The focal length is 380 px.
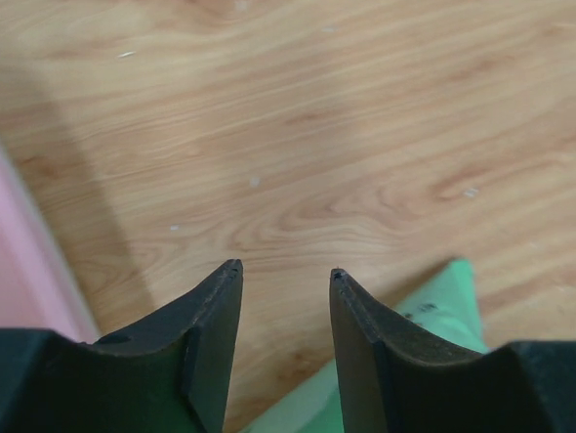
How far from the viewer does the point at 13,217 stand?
17.6 centimetres

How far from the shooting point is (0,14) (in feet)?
0.848

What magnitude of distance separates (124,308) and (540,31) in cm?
38.0

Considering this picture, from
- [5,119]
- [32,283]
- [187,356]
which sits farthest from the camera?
[5,119]

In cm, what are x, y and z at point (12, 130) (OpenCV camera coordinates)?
(-18.7, -5.8, 25.6)

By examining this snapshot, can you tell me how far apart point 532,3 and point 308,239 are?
0.855 ft

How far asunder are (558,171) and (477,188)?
7.1cm

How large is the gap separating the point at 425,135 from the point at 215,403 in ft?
0.826

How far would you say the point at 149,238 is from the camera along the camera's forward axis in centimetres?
26.4

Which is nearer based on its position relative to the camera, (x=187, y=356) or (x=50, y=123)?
(x=187, y=356)

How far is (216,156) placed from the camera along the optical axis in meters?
0.271

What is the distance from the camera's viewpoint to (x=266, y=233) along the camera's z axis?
0.273 meters

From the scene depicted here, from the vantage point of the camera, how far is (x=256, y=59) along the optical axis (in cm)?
27.7

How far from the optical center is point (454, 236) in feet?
0.948

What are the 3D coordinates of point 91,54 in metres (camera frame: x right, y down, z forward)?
(-0.137, -0.113, 0.264)

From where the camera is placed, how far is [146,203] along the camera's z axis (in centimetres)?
26.4

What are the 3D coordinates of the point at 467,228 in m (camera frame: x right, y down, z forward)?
(0.137, 0.009, 0.291)

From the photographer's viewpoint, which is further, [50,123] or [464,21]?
[464,21]

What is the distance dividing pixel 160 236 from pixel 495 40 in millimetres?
296

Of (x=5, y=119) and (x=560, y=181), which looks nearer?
(x=5, y=119)

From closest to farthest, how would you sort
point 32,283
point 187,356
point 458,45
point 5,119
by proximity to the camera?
point 187,356 → point 32,283 → point 5,119 → point 458,45

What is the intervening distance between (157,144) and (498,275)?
272 millimetres

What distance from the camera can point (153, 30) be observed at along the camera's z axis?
0.270 metres
